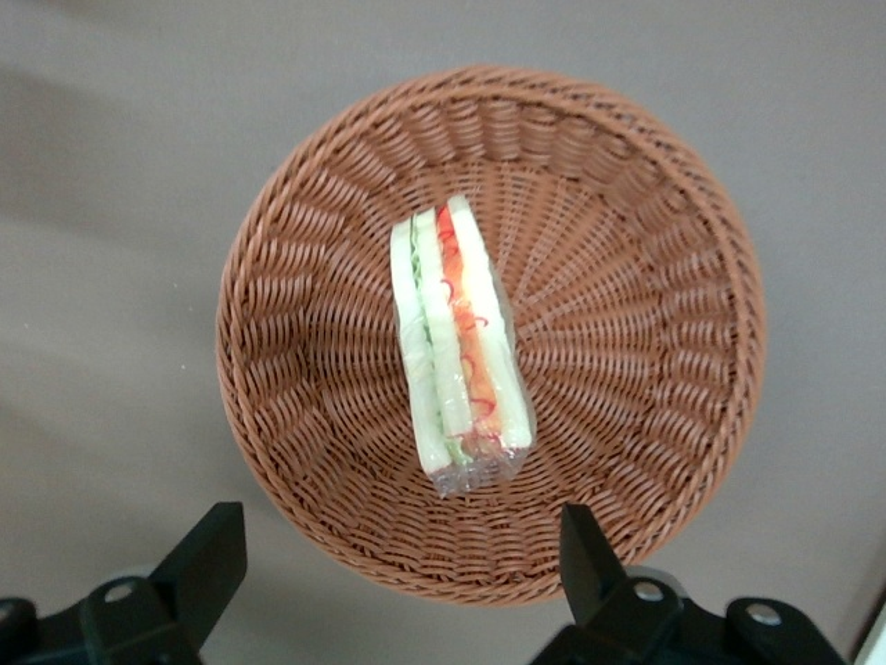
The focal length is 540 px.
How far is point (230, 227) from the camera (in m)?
0.333
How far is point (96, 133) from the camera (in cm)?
32.6
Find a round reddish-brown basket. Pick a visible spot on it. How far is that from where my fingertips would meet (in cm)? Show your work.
Where the fingertips would meet: at (406, 511), depth ~ 16.3 cm
Round reddish-brown basket: at (619, 245), depth ~ 31.4 cm
Ahead = object depth - fingertip depth = 31.4 - 16.3 = 15.1 cm
Right of the fingertips ~ 11.3 cm
Down from the fingertips ~ -10.7 cm
Straight-line distance = sqrt(ahead**2 + right**2 + down**2) = sqrt(15.1**2 + 11.3**2 + (-10.7)**2) = 21.7 cm
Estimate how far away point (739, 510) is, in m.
0.357
